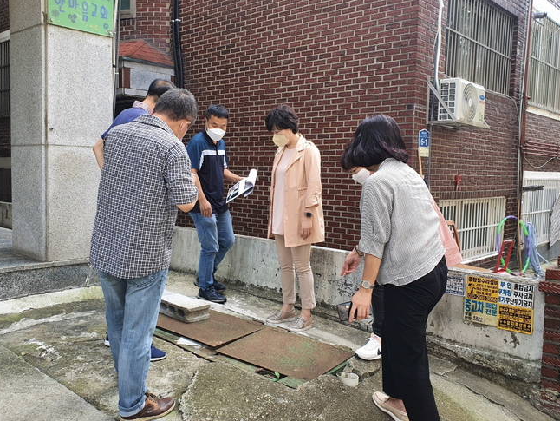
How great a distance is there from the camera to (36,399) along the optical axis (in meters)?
3.06

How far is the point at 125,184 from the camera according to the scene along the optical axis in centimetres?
270

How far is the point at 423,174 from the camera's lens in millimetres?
6399

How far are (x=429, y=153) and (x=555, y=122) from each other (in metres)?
5.51

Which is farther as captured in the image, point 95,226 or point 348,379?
point 348,379

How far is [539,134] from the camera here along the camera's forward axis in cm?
959

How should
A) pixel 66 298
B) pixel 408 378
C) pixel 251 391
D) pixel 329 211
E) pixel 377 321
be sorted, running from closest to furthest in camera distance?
pixel 408 378 < pixel 251 391 < pixel 377 321 < pixel 66 298 < pixel 329 211

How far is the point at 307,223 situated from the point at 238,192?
102 cm

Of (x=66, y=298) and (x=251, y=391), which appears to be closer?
(x=251, y=391)

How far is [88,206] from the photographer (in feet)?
17.9

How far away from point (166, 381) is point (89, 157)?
9.75 feet

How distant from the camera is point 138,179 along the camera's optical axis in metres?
2.69

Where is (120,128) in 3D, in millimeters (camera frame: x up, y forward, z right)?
(459, 2792, -897)

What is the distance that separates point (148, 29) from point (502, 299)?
6.84 m

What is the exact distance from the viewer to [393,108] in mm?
6063

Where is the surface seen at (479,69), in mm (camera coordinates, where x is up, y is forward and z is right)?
(2203, 7828, 3133)

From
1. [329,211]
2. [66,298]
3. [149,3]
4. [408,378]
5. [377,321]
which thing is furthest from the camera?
[149,3]

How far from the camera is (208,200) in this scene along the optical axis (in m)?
5.41

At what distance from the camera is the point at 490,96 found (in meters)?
7.99

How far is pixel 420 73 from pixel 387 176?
3657 mm

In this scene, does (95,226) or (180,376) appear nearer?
(95,226)

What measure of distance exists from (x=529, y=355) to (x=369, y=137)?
2401 millimetres

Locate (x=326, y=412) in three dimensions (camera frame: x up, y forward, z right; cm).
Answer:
(-131, 322, 30)
